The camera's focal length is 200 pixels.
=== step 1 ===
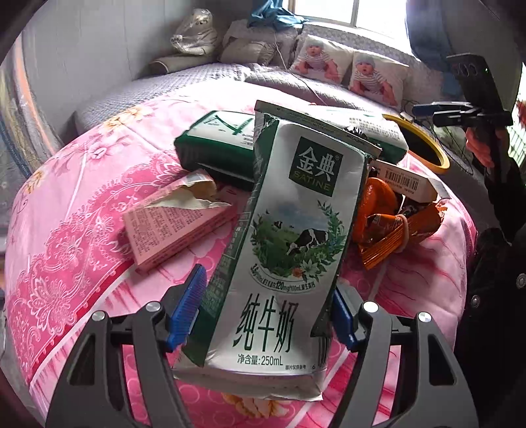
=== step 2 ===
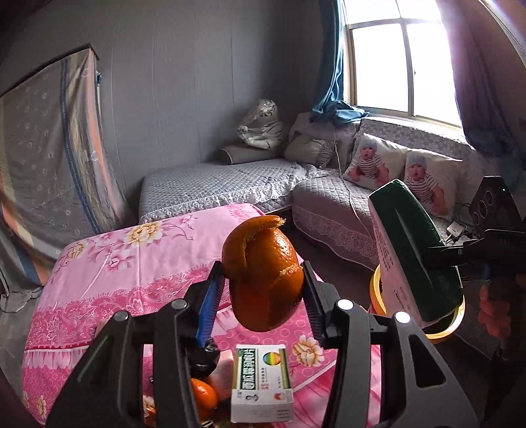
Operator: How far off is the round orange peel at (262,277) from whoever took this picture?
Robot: 9.5 cm
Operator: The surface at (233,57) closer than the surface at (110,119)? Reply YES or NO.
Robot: NO
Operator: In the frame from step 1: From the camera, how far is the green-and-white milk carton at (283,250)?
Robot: 8.7 cm
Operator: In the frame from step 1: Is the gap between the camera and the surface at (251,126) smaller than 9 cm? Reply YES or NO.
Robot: NO
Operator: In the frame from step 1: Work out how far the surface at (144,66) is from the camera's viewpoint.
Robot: 119.8 cm
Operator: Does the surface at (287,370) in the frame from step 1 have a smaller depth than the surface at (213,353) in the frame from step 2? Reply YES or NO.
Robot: YES
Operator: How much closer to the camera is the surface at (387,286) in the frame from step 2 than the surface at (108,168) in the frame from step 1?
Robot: 3.8 cm
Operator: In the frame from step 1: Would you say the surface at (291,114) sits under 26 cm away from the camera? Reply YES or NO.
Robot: YES
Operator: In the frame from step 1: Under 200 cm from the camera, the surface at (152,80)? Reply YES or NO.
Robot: YES
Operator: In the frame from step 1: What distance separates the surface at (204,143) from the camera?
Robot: 19.0 cm
